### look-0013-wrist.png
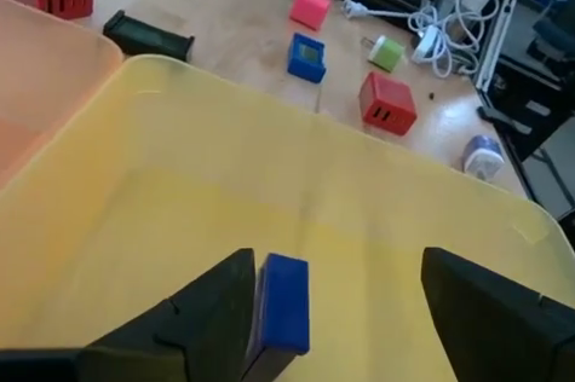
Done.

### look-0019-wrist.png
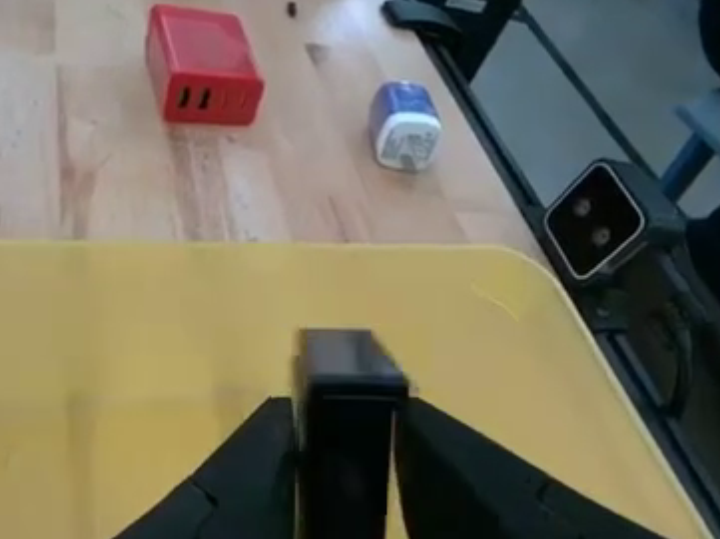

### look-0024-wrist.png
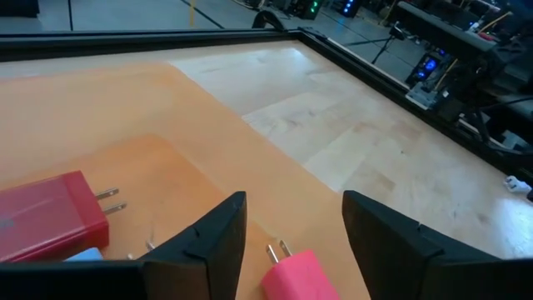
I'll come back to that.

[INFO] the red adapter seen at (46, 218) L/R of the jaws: left
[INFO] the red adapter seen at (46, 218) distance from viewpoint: 137 mm
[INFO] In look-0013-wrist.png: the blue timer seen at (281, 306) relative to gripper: 16 mm left; 21 mm down; 8 mm forward
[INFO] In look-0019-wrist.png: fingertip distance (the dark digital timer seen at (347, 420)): 14 mm
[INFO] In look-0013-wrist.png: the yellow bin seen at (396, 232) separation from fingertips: 155 mm
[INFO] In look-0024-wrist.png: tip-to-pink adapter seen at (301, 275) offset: 9 mm right; 68 mm down; 30 mm forward
